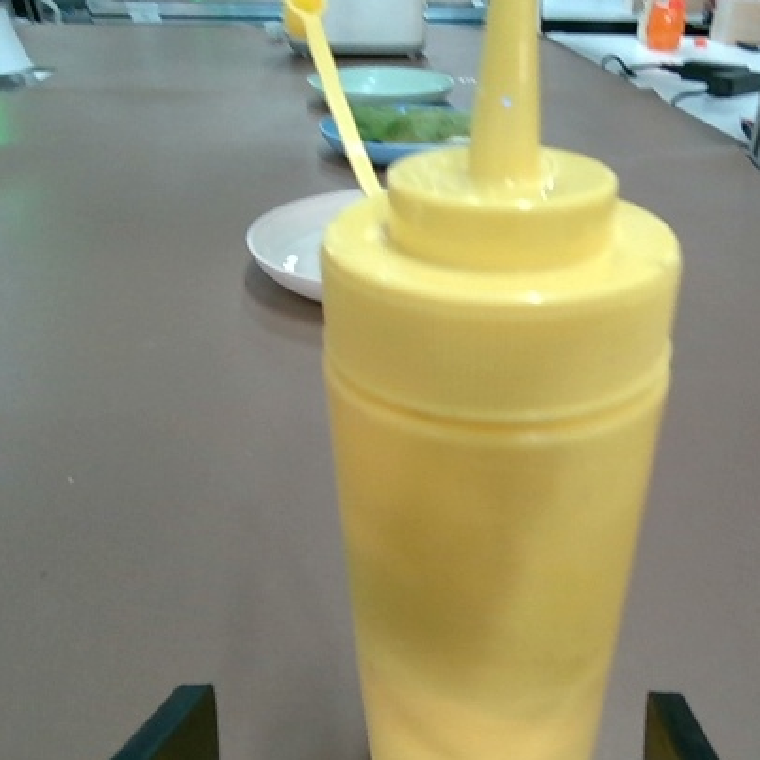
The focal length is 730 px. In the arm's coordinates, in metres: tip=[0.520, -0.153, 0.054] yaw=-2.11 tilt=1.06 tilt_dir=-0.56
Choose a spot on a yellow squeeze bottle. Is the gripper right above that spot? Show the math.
Yellow squeeze bottle: pixel (500, 498)
Spot straight below the gripper: (437, 708)
Gap right in the image ≈ 0.012 m
Gap up in the image ≈ -0.008 m (as if seen from straight overhead; perspective puts the point's pixel above the landing spot)
Image right, in the arm's axes = (cos(yaw), sin(yaw)) = (cos(-2.11), sin(-2.11)) = (-0.513, -0.858)
Image up, in the arm's axes = (-sin(yaw), cos(yaw)) = (0.858, -0.513)
Move = gap right × image right + gap up × image up = 0.012 × (-0.513, -0.858) + (-0.008) × (0.858, -0.513) = (-0.013, -0.006) m
Target = tip + move = (0.520, -0.153) + (-0.013, -0.006) = (0.507, -0.159) m
Distance to move = √((-0.013)² + (-0.006)²) = 0.014 m
Lined up (within 0.02 m)? 0.014 < 0.02, so yes
